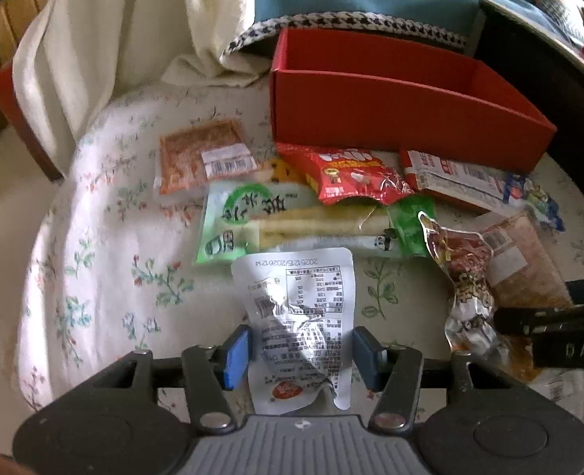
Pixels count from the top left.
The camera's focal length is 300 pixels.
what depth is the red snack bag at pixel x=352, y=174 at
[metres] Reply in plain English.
The depth of the red snack bag at pixel x=352, y=174 is 0.190 m.

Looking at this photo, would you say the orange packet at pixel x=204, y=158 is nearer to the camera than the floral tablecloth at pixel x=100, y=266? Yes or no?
No.

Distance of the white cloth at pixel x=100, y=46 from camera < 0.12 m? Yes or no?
No.

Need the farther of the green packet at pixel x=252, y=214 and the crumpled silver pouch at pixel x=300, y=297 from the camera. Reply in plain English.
Between the green packet at pixel x=252, y=214 and the crumpled silver pouch at pixel x=300, y=297, the one lying at greater depth is the green packet.

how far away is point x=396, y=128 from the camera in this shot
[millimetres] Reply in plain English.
Along the camera's viewing axis, point x=396, y=128 is 227 mm out.

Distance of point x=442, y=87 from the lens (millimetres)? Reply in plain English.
Relative to the camera, point x=442, y=87 sits at a depth of 345 mm.

